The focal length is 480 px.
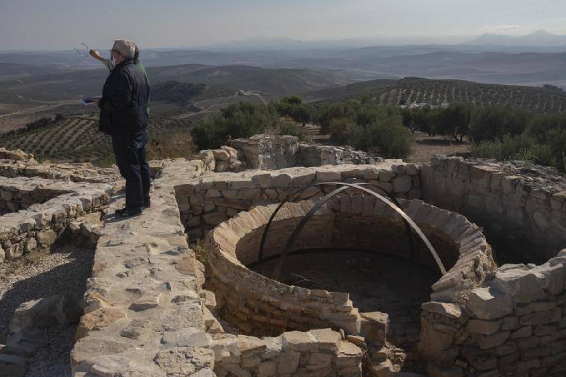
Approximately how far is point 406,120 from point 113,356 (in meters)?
24.0

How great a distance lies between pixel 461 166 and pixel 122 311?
512 centimetres

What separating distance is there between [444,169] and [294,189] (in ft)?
7.37

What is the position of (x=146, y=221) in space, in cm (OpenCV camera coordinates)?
(-147, 35, 517)

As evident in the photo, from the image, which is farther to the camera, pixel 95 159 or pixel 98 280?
pixel 95 159

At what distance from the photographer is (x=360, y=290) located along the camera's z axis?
6.10 m

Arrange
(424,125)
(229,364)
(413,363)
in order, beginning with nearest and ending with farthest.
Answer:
(229,364), (413,363), (424,125)

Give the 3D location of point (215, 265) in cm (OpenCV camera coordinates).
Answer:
(-70, 80, 494)

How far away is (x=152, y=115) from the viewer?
5303 cm

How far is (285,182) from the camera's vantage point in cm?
691

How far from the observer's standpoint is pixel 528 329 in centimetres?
417

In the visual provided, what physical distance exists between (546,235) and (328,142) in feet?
44.4

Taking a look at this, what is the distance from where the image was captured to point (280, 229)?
6.30m

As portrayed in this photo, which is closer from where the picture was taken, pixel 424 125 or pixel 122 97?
pixel 122 97

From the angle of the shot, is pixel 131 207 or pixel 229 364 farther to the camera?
pixel 131 207

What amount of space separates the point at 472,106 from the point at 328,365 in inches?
855

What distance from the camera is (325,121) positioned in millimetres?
22944

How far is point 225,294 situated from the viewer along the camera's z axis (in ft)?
15.7

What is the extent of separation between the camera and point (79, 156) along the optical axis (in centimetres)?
2605

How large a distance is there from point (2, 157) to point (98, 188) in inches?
227

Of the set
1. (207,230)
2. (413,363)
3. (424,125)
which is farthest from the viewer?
(424,125)

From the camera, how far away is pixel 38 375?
341 centimetres

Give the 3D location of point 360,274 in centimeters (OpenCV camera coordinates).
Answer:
(106, 117, 649)
